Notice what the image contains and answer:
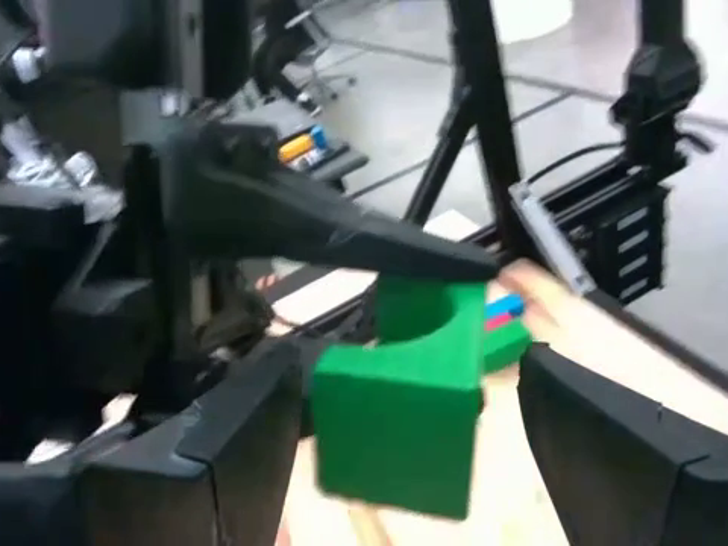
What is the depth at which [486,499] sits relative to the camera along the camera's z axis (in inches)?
16.13

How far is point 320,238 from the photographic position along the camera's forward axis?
4.49 inches

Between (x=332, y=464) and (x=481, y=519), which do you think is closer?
(x=332, y=464)

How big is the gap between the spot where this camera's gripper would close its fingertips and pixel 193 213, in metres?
0.061

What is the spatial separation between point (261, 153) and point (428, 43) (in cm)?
438.7

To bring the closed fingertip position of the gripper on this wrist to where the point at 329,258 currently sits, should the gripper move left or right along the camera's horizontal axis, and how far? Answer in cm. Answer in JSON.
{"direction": "left", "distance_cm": 1.9}

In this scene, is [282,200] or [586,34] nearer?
[282,200]

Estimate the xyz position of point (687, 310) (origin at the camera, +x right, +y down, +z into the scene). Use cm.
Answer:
(101.2, 11.6, 151.5)

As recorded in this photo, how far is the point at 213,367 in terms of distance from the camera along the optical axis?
13.8 cm

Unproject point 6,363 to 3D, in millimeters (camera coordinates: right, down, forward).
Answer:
(-78, 20, 106)

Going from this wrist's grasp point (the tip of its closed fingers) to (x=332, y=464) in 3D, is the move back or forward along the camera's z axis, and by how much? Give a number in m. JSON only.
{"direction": "back", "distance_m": 0.018}

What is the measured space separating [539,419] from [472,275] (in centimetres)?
3.8

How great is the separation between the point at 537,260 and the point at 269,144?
0.568 meters

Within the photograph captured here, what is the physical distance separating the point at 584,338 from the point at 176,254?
1.576ft

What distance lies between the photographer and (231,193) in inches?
4.39

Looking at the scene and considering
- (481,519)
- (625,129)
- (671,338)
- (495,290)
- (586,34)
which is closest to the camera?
(481,519)

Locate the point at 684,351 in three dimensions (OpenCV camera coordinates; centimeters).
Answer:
(30.2, 7.4, 45.6)

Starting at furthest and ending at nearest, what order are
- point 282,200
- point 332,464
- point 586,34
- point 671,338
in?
point 586,34
point 671,338
point 282,200
point 332,464

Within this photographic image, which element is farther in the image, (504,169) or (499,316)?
(504,169)

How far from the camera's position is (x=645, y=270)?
0.714m

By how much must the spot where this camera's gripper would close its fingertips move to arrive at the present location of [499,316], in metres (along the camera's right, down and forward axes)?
(0.143, 0.029, 0.445)

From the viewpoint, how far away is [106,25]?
99 millimetres

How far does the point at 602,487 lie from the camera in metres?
0.073

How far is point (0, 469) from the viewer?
3.6 centimetres

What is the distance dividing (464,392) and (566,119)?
291.4cm

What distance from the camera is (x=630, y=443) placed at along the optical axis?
66 millimetres

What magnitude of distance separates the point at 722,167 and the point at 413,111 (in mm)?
1954
